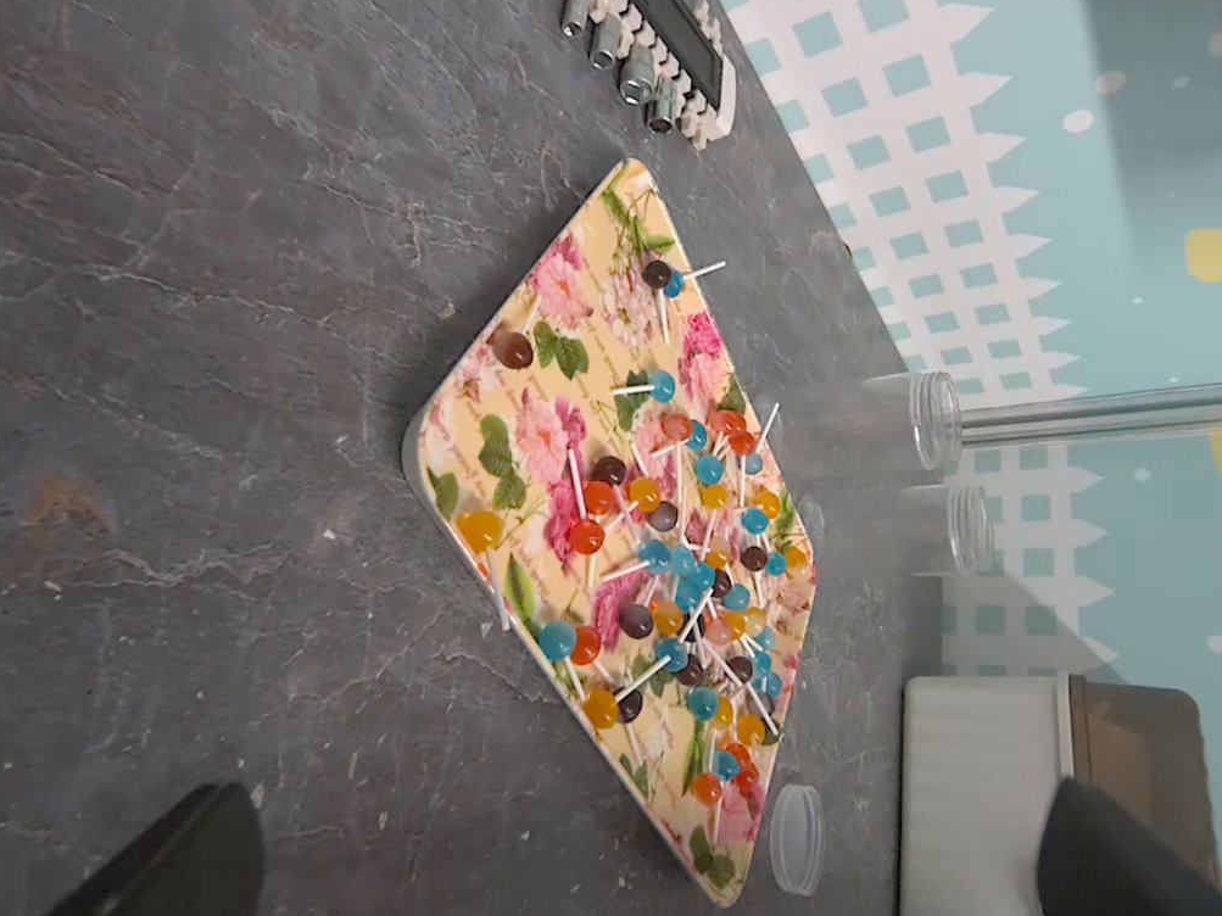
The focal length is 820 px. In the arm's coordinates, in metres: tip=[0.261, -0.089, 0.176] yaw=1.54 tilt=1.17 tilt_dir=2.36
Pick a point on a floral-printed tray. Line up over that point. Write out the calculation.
Floral-printed tray: pixel (511, 425)
Where the gripper would land: (3, 731)
Offset right in the image ≈ 0.153 m
Offset up in the image ≈ 0.091 m
Image right, in the arm's axes = (cos(yaw), sin(yaw)) = (cos(1.54), sin(1.54)) = (0.031, 1.000)
Image up, in the arm's axes = (-sin(yaw), cos(yaw)) = (-1.000, 0.031)
Move = offset right × image right + offset up × image up = 0.153 × (0.031, 1.000) + 0.091 × (-1.000, 0.031) = (-0.086, 0.156) m
Target = tip + move = (0.261, -0.089) + (-0.086, 0.156) = (0.175, 0.067) m
Length of the move = √((-0.086)² + 0.156²) = 0.178 m
Lined up before the move (within 0.02 m)? 0.178 ≥ 0.02, so no
